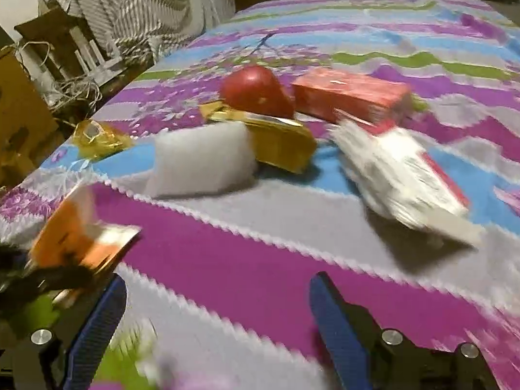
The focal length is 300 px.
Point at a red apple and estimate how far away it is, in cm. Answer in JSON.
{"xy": [257, 93], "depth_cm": 26.4}
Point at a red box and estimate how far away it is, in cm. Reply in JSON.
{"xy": [351, 96], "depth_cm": 24.7}
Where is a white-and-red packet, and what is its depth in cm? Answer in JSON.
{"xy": [407, 178], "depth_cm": 14.3}
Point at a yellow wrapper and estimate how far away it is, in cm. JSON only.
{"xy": [99, 139], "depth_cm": 36.4}
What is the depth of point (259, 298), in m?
0.160
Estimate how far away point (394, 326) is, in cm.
11.9
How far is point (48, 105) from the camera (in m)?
1.052
